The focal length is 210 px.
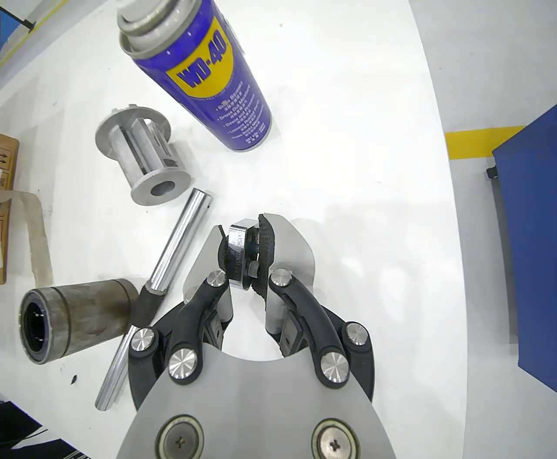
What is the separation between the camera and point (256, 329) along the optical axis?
0.480 ft

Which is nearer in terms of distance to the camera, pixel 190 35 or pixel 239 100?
pixel 190 35

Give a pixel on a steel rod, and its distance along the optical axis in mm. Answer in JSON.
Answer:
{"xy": [173, 251], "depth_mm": 161}

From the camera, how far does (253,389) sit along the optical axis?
5.4 cm

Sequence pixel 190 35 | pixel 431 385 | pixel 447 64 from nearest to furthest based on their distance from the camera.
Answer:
pixel 190 35 → pixel 431 385 → pixel 447 64

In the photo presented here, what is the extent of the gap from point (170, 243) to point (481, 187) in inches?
39.14

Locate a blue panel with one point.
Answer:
(530, 244)

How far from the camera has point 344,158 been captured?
139 mm

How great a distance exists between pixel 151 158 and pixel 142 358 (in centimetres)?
12.1

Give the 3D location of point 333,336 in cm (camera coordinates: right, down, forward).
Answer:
(2.0, 3.6, 6.5)

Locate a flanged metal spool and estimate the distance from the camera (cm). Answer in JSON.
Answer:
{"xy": [143, 161], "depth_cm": 14.2}

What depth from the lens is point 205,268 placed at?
9.3 centimetres

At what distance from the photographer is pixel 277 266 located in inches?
3.65

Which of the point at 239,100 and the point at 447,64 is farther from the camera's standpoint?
the point at 447,64

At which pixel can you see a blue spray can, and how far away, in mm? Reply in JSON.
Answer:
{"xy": [203, 74], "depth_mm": 94}

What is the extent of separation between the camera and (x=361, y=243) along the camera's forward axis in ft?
0.43

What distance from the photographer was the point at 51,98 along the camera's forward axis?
29.0 cm

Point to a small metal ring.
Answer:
[238, 255]

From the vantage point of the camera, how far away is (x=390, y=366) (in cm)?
11.7

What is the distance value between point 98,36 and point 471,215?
42.02 inches

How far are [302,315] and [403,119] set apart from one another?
0.14 meters

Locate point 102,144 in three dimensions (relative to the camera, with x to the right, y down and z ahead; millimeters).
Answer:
(-124, -58, 151)

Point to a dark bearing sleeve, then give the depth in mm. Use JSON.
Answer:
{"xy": [74, 317], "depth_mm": 136}
